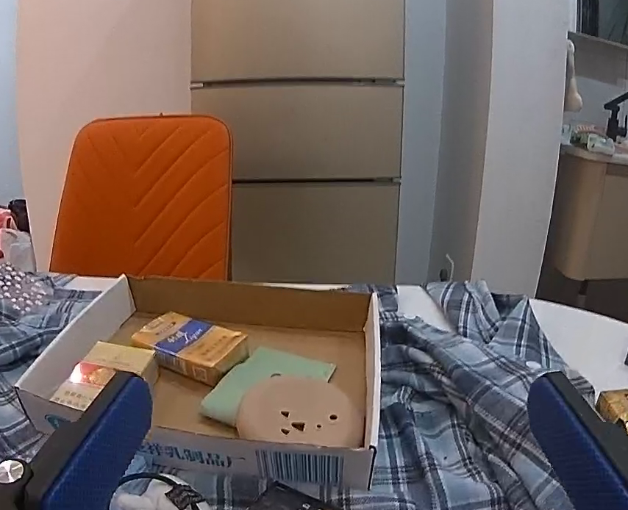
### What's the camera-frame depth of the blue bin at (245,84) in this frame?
I don't see any blue bin in this image.

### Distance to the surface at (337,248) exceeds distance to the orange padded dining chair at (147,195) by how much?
0.455 metres

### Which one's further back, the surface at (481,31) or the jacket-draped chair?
I can't find the jacket-draped chair in this picture.

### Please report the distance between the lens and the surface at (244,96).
1.012 metres

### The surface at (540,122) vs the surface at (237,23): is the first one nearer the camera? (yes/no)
No

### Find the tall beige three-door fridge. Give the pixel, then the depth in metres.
(296,41), 0.964 metres

